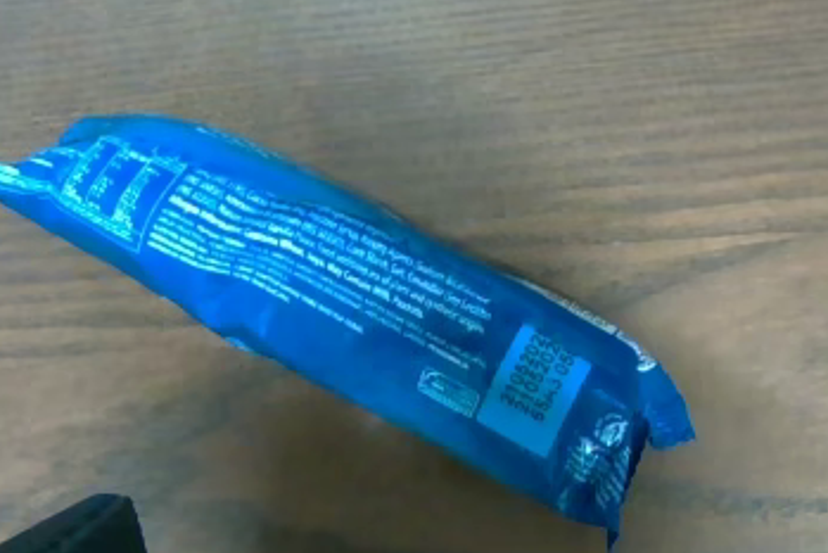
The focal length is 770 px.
### Along whichever side is longest, how long is the blue packet near (293, 264)? Tell me briefly.
The span of the blue packet near (293, 264) along its longest direction is 15.5 centimeters.

